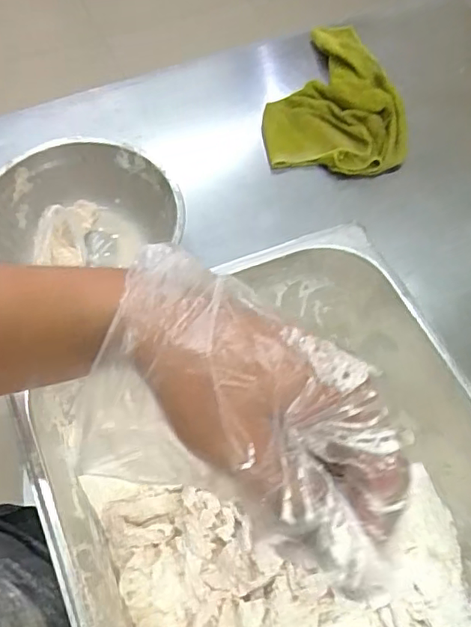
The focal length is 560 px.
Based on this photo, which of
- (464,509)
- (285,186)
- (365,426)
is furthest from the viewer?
(285,186)

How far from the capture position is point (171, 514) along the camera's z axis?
0.486 m

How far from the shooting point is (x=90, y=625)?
32.5 centimetres

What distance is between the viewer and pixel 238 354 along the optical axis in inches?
8.08

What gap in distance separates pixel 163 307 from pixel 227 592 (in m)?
0.314

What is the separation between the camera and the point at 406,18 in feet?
2.995

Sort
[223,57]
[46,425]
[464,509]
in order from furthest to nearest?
[223,57]
[464,509]
[46,425]

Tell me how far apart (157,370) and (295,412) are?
5.3 cm

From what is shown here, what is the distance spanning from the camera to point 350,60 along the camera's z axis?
0.791 m

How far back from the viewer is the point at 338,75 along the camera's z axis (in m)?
0.762

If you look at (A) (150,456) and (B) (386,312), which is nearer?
(A) (150,456)

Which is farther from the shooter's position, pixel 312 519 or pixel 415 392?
pixel 415 392

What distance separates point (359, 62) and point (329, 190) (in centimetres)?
22.4

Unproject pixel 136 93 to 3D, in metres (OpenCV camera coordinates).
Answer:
(-0.131, -0.289, 0.740)

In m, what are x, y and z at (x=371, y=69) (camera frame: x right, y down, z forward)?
(0.184, -0.334, 0.786)

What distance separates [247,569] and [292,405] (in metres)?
0.289

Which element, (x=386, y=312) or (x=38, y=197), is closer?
(x=386, y=312)

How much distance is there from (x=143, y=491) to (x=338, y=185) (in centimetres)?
42.5

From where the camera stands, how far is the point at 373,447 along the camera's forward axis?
213 millimetres

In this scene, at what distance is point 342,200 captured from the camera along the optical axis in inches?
27.13

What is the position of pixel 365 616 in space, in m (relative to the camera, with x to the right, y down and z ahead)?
(0.103, 0.241, 0.444)

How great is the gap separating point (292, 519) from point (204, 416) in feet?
0.174

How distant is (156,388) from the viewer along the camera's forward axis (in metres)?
0.210
